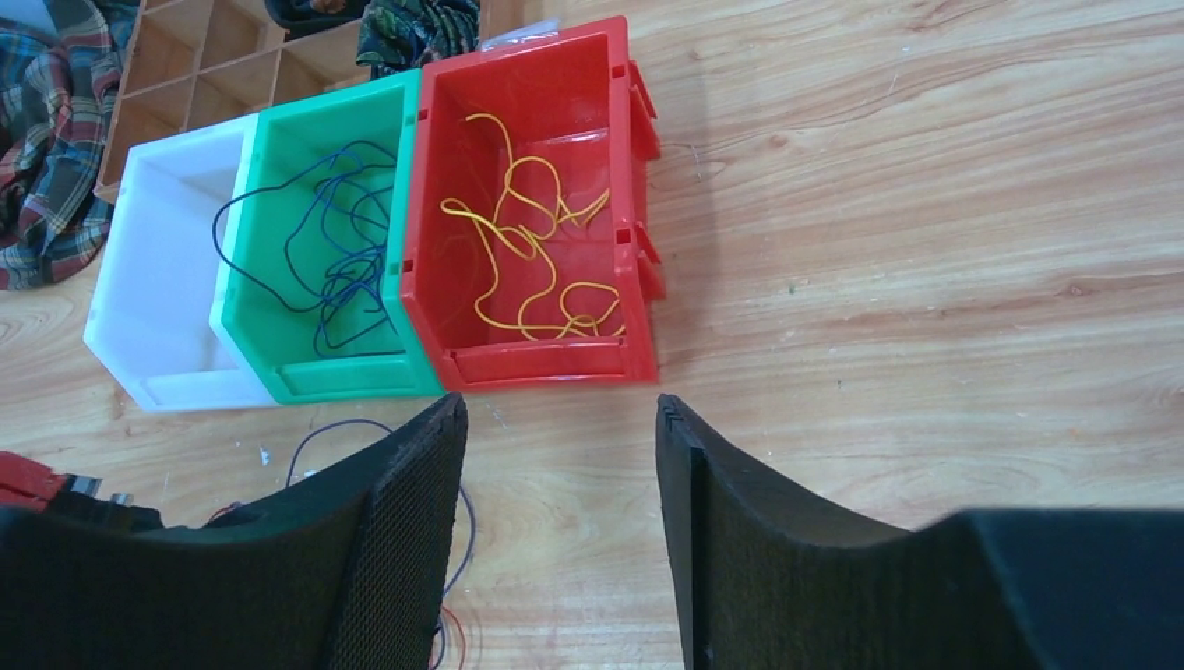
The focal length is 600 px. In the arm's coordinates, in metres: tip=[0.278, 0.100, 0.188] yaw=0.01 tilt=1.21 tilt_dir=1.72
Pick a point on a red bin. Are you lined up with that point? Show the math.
Red bin: pixel (531, 366)
Where the gripper would land if lowered vertically: (694, 471)
Offset right in the picture ~ -0.074 m
Offset up in the picture ~ 0.052 m
Picture right, in the arm's axes = (cos(yaw), sin(yaw)) = (cos(0.01), sin(0.01)) = (1.000, 0.010)
Picture up, in the arm's axes = (-sin(yaw), cos(yaw)) = (-0.010, 1.000)
Move = offset right * picture right + offset up * picture up = -0.074 * (1.000, 0.010) + 0.052 * (-0.010, 1.000) = (-0.075, 0.051) m
Goal = tip + move = (0.278, 0.100) + (-0.075, 0.051) = (0.203, 0.151) m
Length of the move = sqrt((-0.075)**2 + 0.051**2) = 0.091 m
Lined up (within 0.02 m)? 0.091 >= 0.02, so no
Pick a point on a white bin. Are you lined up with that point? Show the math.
White bin: pixel (155, 278)
Where the gripper would land if lowered vertically: (694, 471)
Offset right in the picture ~ -0.361 m
Offset up in the picture ~ 0.136 m
Picture right, in the arm's axes = (cos(yaw), sin(yaw)) = (cos(0.01), sin(0.01)) = (1.000, 0.010)
Picture up, in the arm's axes = (-sin(yaw), cos(yaw)) = (-0.010, 1.000)
Move = offset right * picture right + offset up * picture up = -0.361 * (1.000, 0.010) + 0.136 * (-0.010, 1.000) = (-0.362, 0.132) m
Goal = tip + move = (0.278, 0.100) + (-0.362, 0.132) = (-0.084, 0.232) m
Length of the move = sqrt((-0.362)**2 + 0.132**2) = 0.385 m
Lined up (within 0.02 m)? 0.385 >= 0.02, so no
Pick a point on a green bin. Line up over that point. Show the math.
Green bin: pixel (349, 377)
Where the gripper would land if lowered vertically: (694, 471)
Offset right in the picture ~ -0.189 m
Offset up in the picture ~ 0.054 m
Picture right, in the arm's axes = (cos(yaw), sin(yaw)) = (cos(0.01), sin(0.01)) = (1.000, 0.010)
Picture up, in the arm's axes = (-sin(yaw), cos(yaw)) = (-0.010, 1.000)
Move = offset right * picture right + offset up * picture up = -0.189 * (1.000, 0.010) + 0.054 * (-0.010, 1.000) = (-0.190, 0.052) m
Goal = tip + move = (0.278, 0.100) + (-0.190, 0.052) = (0.088, 0.152) m
Length of the move = sqrt((-0.190)**2 + 0.052**2) = 0.197 m
Lined up to begin with (within 0.02 m)? 0.197 >= 0.02, so no
